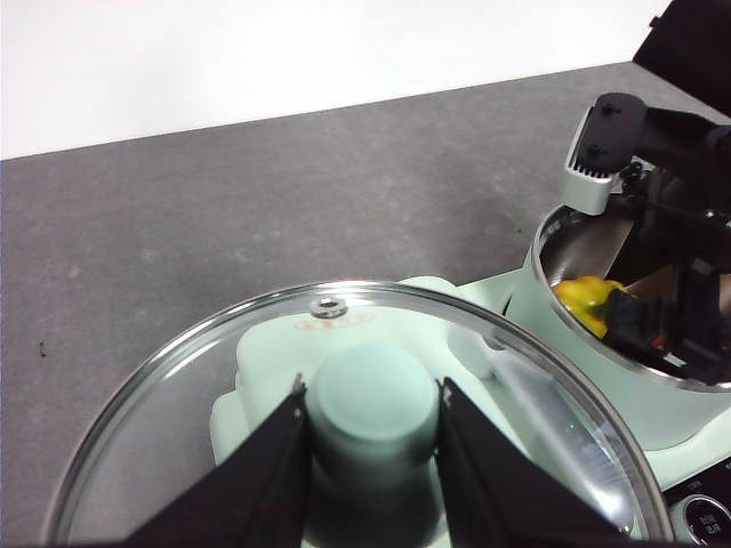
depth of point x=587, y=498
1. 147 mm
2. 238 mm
1. 147 mm
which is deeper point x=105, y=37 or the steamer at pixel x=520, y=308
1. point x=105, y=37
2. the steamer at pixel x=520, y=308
1. point x=105, y=37
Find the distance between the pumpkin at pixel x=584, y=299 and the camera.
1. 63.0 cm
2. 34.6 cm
2. 34.6 cm
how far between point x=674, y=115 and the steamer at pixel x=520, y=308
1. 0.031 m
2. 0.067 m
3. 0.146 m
3. 0.146 m
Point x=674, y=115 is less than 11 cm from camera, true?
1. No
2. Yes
1. No
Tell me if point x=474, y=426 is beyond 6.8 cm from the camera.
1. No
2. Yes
2. Yes
